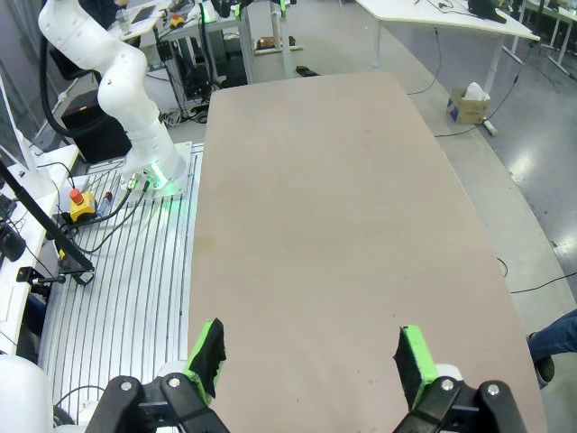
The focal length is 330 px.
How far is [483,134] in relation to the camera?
2168 millimetres

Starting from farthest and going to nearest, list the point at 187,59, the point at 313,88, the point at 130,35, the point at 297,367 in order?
the point at 187,59 → the point at 130,35 → the point at 313,88 → the point at 297,367

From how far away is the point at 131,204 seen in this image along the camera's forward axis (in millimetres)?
914

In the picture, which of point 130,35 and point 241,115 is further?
point 130,35

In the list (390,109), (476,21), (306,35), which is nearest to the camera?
(390,109)

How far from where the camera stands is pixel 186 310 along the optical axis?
70.6 centimetres

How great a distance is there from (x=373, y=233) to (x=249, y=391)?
14.70 inches

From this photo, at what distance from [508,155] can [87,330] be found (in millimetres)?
2716

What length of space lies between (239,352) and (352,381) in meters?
0.192

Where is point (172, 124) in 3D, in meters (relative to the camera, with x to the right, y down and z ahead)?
(-0.930, -0.848, 2.396)

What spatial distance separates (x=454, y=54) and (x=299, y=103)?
3.287 meters

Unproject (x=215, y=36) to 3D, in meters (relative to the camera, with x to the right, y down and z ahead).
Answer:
(-0.680, -1.831, 2.618)

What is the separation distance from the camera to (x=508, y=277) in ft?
4.835

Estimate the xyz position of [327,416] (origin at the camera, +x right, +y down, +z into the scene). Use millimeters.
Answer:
(61, 285, 434)

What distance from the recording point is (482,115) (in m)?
2.172

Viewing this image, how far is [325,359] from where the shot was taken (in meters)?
0.488

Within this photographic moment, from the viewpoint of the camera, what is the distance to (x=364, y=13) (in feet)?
13.234

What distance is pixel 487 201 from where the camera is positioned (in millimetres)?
1781

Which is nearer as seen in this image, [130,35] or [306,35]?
[130,35]

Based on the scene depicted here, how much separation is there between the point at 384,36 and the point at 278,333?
3972 millimetres

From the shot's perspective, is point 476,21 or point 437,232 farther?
point 476,21

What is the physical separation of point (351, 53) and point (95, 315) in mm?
3454

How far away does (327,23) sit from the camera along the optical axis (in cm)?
378.1
